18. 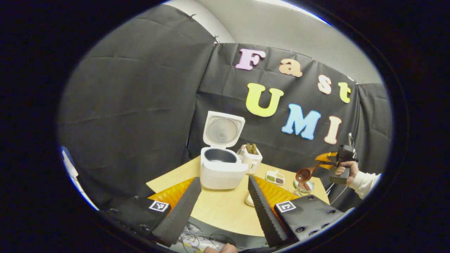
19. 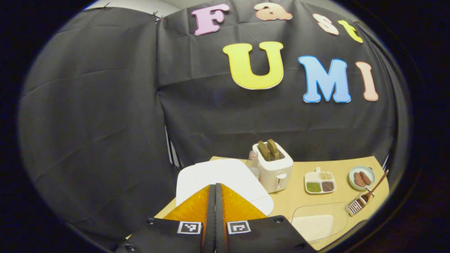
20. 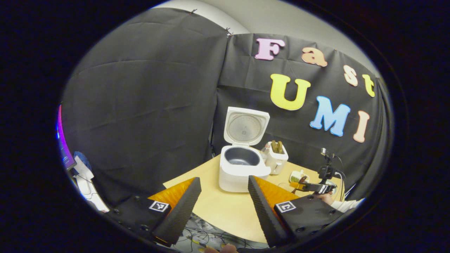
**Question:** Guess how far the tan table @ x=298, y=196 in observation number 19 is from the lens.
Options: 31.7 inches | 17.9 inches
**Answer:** 17.9 inches

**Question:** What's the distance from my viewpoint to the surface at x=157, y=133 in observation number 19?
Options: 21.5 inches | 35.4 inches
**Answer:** 35.4 inches

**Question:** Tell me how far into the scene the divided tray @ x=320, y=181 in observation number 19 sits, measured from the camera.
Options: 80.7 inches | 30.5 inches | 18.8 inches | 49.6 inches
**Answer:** 18.8 inches

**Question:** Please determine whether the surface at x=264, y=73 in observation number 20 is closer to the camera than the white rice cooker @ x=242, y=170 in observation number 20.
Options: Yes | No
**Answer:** No

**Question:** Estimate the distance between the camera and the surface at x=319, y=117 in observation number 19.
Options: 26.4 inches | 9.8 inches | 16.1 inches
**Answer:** 26.4 inches

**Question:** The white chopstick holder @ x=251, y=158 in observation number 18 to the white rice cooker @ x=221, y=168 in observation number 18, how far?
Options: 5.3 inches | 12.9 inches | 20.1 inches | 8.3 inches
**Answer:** 12.9 inches

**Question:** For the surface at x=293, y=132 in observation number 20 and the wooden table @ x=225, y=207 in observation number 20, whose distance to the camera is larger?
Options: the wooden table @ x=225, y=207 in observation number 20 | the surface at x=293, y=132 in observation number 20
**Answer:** the surface at x=293, y=132 in observation number 20

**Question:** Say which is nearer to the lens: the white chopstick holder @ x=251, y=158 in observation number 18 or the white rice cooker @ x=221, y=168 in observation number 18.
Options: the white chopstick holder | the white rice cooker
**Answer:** the white rice cooker

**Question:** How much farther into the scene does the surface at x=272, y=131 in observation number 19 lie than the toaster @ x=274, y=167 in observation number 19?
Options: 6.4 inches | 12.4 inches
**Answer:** 12.4 inches

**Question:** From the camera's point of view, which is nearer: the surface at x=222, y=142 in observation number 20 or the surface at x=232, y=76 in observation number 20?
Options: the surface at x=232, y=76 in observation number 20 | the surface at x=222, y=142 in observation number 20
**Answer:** the surface at x=232, y=76 in observation number 20

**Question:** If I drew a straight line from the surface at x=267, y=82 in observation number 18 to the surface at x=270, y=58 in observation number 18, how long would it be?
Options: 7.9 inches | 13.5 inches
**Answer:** 13.5 inches

